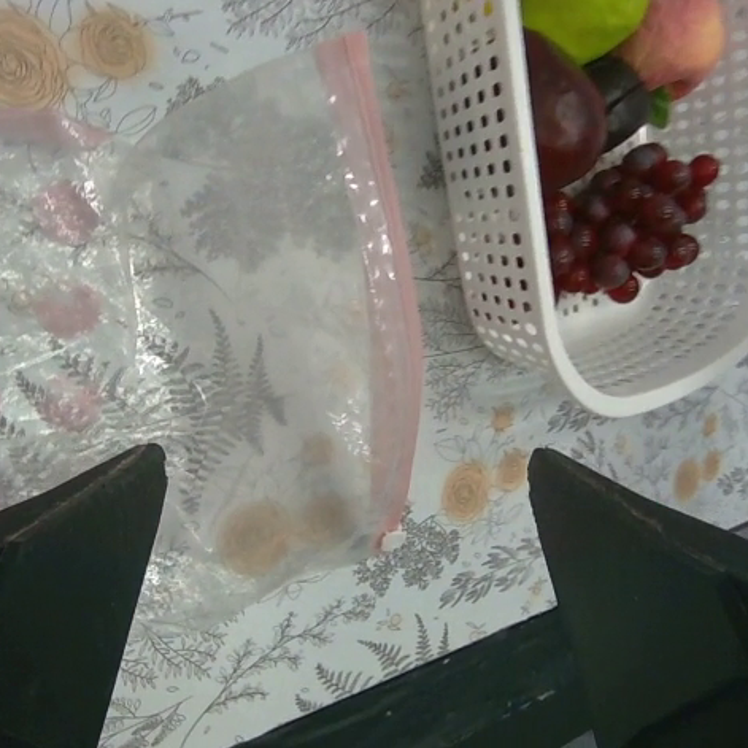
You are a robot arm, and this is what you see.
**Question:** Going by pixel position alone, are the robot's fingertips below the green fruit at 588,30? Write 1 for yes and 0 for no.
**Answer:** 1

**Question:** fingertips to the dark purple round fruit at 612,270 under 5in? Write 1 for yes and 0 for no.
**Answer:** 0

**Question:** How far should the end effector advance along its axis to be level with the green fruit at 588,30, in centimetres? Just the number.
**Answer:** 27.8

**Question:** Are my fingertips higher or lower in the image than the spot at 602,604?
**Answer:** higher

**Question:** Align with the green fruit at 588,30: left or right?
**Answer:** right

